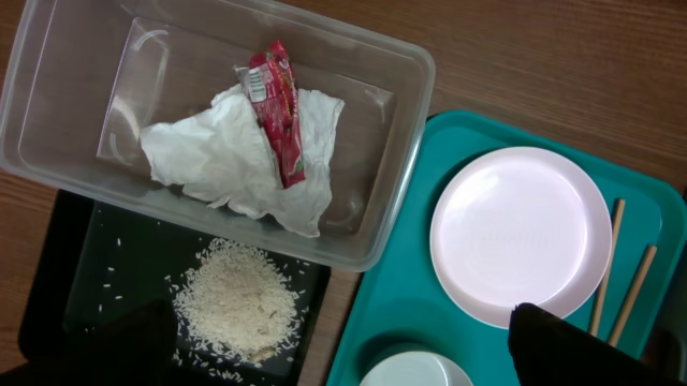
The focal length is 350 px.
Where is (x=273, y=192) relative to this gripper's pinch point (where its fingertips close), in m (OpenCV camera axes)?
(-0.070, -0.036, 0.248)

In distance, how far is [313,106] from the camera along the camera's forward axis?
355 mm

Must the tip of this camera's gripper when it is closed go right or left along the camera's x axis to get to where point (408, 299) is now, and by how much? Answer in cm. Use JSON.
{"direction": "right", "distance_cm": 6.9}

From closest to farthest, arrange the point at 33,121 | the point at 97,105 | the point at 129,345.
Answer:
the point at 129,345 < the point at 33,121 < the point at 97,105

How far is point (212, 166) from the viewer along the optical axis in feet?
1.144

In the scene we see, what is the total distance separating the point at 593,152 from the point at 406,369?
0.310 metres

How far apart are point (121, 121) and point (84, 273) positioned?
0.546 feet

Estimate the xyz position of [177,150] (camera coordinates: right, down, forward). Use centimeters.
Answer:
(-16.7, -4.4, 34.7)

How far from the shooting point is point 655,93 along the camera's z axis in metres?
0.374

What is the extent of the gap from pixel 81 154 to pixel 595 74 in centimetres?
54.1

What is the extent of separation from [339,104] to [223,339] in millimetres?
277

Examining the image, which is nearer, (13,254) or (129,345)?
(129,345)

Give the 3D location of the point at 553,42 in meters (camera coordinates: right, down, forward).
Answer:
(0.223, -0.164, 0.371)

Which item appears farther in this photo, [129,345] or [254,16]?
[254,16]

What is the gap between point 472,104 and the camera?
371mm

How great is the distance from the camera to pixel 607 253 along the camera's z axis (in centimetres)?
36.0

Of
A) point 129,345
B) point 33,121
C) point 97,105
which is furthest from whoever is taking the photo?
point 97,105

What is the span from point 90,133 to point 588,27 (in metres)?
0.533

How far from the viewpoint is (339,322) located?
0.376 metres

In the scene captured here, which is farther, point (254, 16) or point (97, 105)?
point (97, 105)

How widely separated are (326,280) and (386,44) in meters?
0.237

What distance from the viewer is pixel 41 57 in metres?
0.280

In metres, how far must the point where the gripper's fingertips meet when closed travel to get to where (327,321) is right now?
0.299

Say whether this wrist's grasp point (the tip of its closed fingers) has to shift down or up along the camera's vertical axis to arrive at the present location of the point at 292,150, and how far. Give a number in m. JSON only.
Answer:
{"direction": "up", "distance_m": 0.077}

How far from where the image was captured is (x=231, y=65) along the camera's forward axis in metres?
0.363

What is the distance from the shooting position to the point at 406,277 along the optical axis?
37.3cm

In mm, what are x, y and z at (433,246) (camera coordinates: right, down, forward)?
(90, 53, 357)
